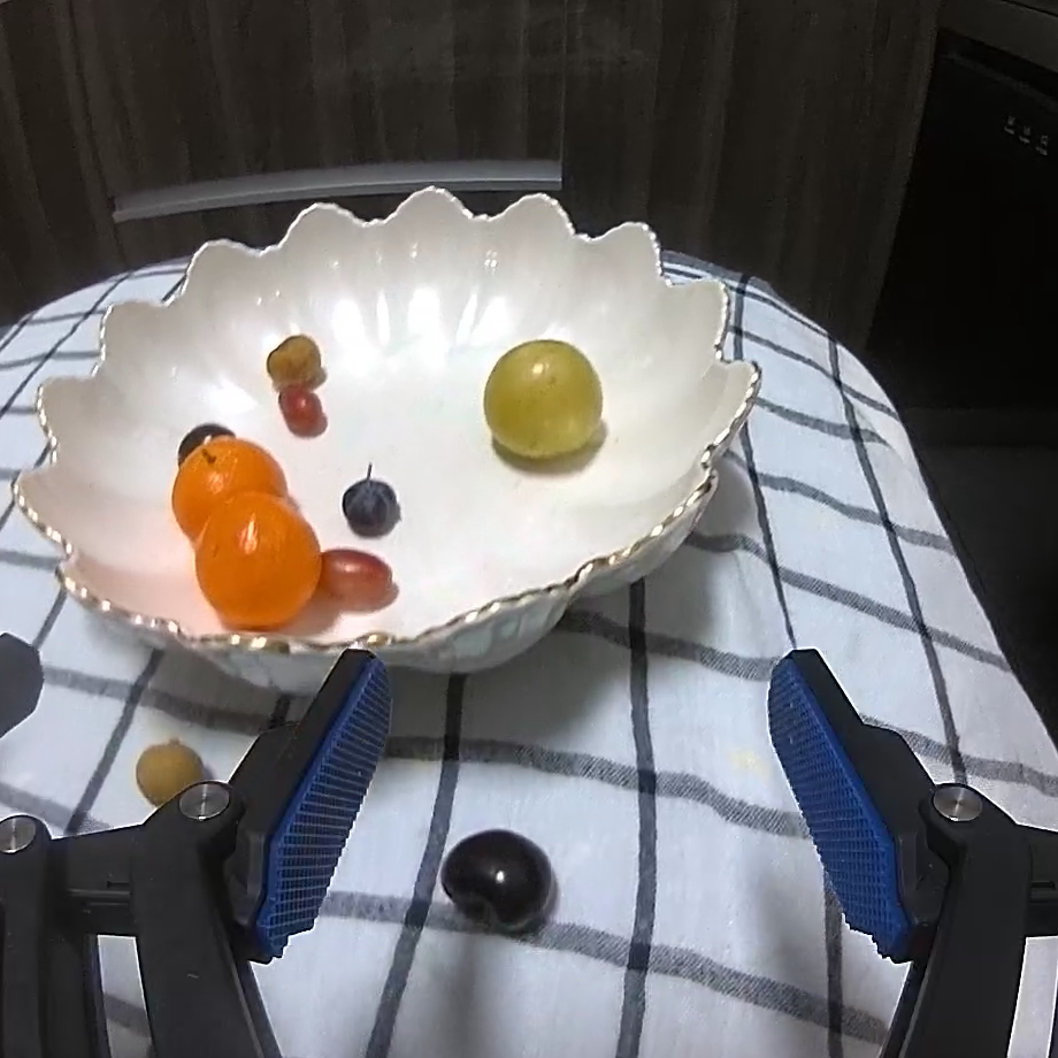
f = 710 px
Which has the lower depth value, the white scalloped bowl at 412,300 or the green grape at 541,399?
The green grape
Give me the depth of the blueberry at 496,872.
~15.6 cm
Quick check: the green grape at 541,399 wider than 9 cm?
No
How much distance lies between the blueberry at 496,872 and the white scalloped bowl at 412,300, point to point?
~28.4 cm
